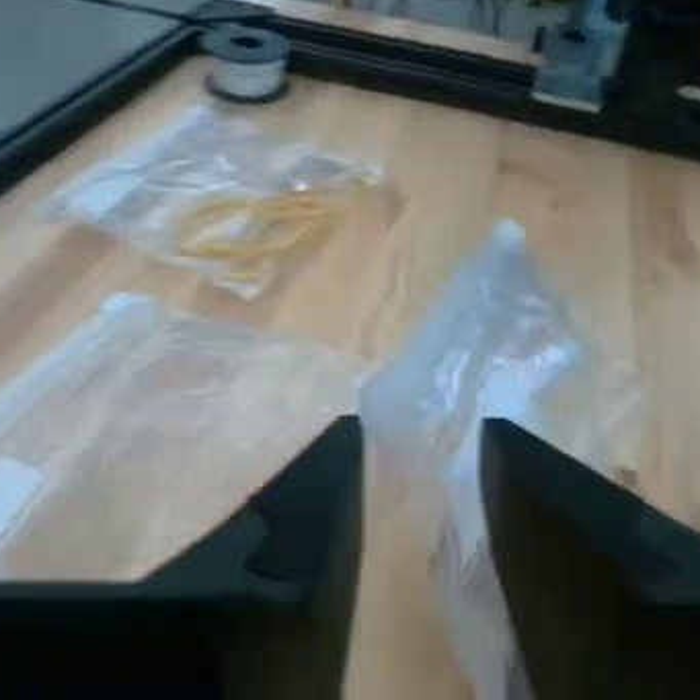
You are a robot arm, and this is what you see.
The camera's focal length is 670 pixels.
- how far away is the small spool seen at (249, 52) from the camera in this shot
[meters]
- That's 0.500 m.
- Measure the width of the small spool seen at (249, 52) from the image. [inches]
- Around 2.1 in across.
